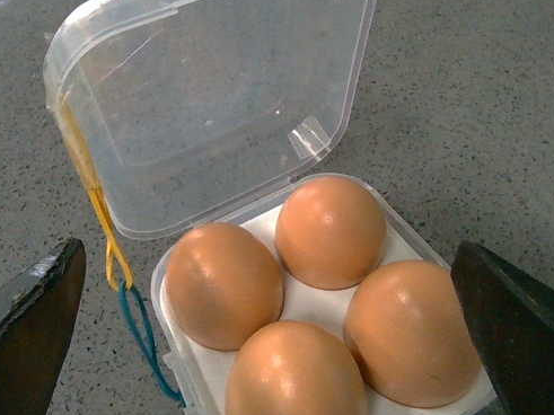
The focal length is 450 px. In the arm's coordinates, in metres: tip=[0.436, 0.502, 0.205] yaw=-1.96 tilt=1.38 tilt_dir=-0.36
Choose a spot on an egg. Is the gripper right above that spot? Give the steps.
Egg: at (222, 282)
Going straight down, the gripper lands at: (269, 344)
Gap right in the image ≈ -0.013 m
Gap up in the image ≈ 0.022 m
Image right, in the arm's axes = (cos(yaw), sin(yaw)) = (cos(-1.96), sin(-1.96)) = (-0.379, -0.925)
Image up, in the arm's axes = (-sin(yaw), cos(yaw)) = (0.925, -0.379)
Move = gap right · image right + gap up · image up = -0.013 · (-0.379, -0.925) + 0.022 · (0.925, -0.379) = (0.025, 0.004) m
Target = tip + move = (0.436, 0.502) + (0.025, 0.004) = (0.461, 0.506) m
Length of the move = √(0.025² + 0.004²) = 0.025 m
Lined up (within 0.02 m)? 0.025 ≥ 0.02, so no
